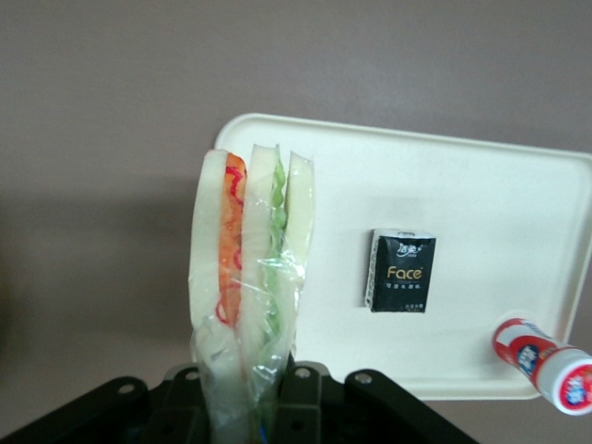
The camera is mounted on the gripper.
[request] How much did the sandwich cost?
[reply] I can't tell from the photo.
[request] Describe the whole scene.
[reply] A black gripper at the bottom edge holds a sandwich in clear wrapping. Behind it, a white tray lies on a plain grey-brown surface. A black packet sits on the tray, and a red and white bottle lies at its lower right edge.
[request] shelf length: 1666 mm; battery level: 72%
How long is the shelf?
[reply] The shelf is 1666 mm long.
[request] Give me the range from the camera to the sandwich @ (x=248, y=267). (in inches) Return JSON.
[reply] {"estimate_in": 6}
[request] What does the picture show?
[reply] A gripper holds a wrapped sandwich near a white tray with a small black packet and a red and white bottle.
